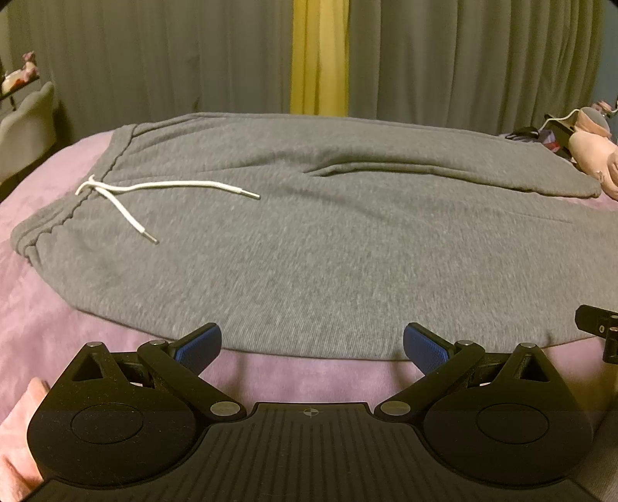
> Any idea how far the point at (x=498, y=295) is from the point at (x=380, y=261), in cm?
About 11.6 cm, straight-line.
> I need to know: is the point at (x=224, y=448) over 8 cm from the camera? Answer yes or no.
No.
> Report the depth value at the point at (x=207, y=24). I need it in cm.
Approximately 90.4 cm.
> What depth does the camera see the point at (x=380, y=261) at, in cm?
About 24.7 cm.
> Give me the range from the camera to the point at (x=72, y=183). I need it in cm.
The camera is 36.5 cm from the point at (x=72, y=183).
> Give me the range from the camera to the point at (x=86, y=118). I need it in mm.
The depth is 1122 mm.
